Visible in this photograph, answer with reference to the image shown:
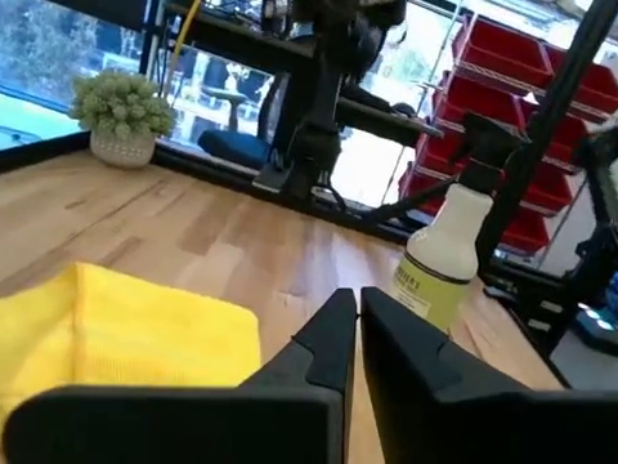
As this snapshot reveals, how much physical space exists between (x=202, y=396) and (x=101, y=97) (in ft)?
2.395

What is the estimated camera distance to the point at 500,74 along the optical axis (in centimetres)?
171.4

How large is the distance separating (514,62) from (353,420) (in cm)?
178.5

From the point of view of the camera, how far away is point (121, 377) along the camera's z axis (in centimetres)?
30.2

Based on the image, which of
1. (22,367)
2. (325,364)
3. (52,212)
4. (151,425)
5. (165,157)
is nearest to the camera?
(151,425)

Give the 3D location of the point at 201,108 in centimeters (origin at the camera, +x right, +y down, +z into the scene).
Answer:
(-63.1, -72.1, 246.3)

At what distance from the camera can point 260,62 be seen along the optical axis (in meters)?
1.253

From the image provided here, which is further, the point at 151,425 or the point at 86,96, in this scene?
the point at 86,96

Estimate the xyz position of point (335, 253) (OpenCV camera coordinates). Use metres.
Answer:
(0.043, 0.035, 0.676)

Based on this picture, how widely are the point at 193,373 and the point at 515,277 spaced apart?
0.718 metres

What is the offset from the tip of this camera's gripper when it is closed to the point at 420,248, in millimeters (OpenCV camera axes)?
(92, -5, 279)

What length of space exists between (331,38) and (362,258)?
34.7 centimetres

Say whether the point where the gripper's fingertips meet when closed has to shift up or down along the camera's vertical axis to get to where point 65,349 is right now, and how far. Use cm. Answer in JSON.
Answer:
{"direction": "down", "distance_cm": 6.9}

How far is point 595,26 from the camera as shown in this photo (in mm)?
700

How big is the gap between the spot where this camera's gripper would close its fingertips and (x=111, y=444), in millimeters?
77

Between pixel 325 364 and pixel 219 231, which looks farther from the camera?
pixel 219 231

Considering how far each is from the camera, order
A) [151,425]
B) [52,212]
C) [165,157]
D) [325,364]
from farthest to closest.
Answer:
[165,157], [52,212], [325,364], [151,425]

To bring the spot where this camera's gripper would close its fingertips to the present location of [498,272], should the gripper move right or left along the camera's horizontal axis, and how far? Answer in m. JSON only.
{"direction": "right", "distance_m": 0.375}

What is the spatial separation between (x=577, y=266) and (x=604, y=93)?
966mm

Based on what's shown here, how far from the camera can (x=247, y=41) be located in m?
1.241

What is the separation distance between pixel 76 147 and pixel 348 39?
506mm

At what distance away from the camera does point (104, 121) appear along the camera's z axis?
66.1 centimetres

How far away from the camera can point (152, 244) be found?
512 mm

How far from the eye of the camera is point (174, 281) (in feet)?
1.490

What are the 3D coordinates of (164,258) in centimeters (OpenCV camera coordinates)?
(-17.0, 3.1, 49.2)

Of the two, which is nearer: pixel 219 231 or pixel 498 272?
pixel 219 231

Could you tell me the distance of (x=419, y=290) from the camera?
389 mm
